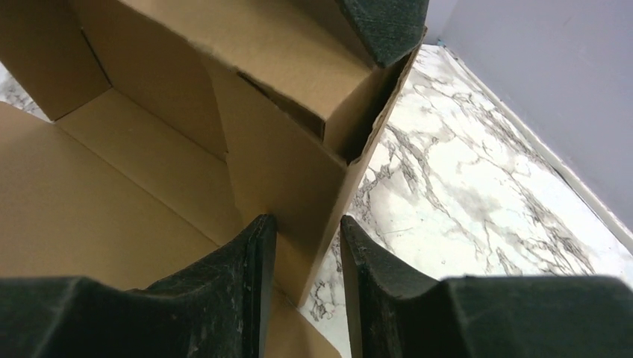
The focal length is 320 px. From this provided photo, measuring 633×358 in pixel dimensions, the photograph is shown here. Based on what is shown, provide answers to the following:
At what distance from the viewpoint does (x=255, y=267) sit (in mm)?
96

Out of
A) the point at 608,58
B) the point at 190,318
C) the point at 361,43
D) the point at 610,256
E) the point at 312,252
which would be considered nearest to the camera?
the point at 190,318

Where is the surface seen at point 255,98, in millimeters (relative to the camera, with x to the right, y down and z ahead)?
(-18, -24, 93)

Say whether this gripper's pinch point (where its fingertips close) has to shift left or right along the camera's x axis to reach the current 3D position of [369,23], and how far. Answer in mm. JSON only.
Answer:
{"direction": "right", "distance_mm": 18}

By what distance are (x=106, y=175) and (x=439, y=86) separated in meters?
0.442

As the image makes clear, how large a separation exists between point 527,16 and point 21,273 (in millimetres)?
645

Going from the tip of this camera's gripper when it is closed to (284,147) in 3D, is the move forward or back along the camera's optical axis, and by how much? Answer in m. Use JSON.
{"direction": "back", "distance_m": 0.047}

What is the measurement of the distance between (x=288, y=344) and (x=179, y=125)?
0.199 metres

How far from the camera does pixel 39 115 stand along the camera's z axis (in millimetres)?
285

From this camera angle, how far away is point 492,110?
0.478m

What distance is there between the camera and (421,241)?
0.287 metres

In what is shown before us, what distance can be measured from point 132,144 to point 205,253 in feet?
0.411

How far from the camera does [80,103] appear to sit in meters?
0.287

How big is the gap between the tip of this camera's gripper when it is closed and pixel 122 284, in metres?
0.145

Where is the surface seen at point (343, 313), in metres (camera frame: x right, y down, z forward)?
(0.018, 0.094, 0.229)

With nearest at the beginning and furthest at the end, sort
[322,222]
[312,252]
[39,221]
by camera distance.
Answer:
[322,222], [312,252], [39,221]

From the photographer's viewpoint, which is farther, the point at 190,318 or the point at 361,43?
the point at 361,43

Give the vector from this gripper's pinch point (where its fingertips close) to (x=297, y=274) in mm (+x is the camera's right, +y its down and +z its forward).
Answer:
(-6, 33, 29)

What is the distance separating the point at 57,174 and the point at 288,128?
0.253 metres

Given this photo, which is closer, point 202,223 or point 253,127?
point 253,127

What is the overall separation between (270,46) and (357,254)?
0.213ft

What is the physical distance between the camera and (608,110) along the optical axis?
38.7 cm

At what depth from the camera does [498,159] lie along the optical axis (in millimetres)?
396

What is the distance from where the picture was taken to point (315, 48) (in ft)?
0.300

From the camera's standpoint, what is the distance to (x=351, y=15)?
78mm

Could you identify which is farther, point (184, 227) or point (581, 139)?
point (581, 139)

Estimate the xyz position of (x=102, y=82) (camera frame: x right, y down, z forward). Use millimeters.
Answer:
(-197, -90, 293)
